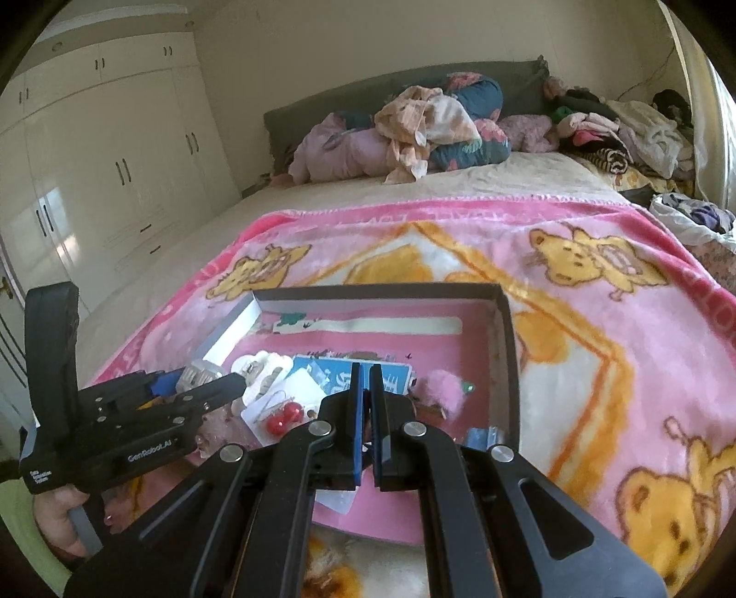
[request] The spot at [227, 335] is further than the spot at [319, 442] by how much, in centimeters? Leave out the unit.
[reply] 23.8
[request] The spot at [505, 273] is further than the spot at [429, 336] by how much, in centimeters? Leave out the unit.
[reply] 6.5
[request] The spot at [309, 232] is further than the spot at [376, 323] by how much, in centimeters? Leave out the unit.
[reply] 27.5
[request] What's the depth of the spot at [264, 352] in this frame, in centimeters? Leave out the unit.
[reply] 24.9
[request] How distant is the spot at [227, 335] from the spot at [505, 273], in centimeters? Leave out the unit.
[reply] 35.5
